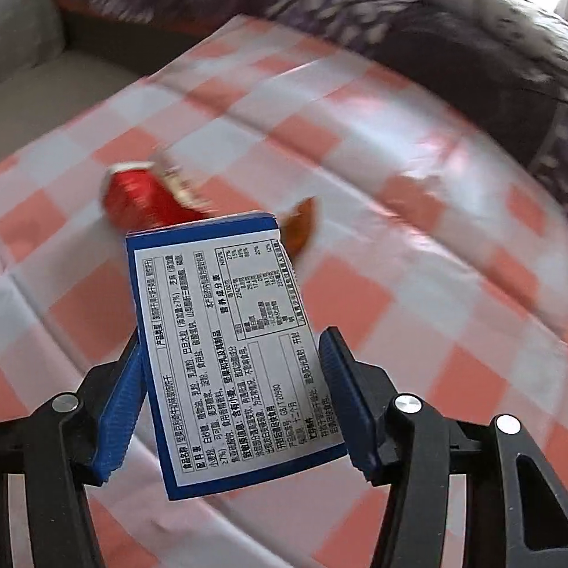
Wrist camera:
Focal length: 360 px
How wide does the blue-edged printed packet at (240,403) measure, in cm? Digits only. 5.2
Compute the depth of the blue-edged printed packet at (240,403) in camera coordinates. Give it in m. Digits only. 0.096
